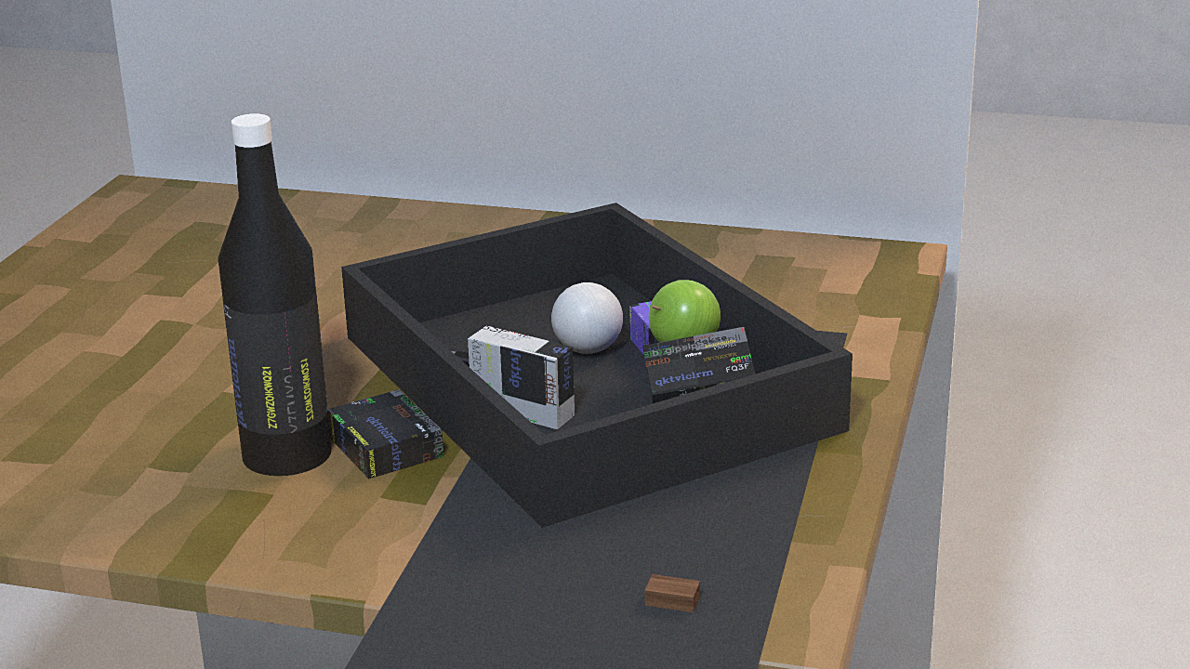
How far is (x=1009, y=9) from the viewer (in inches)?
178.06

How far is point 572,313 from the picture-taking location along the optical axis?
169.6 cm

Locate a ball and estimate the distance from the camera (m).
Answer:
[587,318], 1.693 m

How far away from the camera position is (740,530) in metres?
1.458

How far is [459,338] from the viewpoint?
176.8 centimetres

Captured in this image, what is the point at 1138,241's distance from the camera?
390.4 cm

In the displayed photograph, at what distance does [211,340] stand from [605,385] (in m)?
0.396

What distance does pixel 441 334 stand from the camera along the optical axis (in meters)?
1.778

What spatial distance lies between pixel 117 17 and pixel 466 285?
0.643m

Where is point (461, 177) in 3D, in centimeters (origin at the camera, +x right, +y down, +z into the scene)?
(-15.4, -18.1, 213.4)

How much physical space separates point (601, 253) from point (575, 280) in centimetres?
3.8

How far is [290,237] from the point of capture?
58.20 inches

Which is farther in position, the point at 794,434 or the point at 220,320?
the point at 220,320

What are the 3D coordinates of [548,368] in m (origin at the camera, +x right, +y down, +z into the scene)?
(-0.040, 0.029, 1.581)

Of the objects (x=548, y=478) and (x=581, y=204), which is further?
(x=581, y=204)

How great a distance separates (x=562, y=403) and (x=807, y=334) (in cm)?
22.0

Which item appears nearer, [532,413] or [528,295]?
[532,413]

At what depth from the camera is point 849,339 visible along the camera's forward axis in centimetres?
175.7
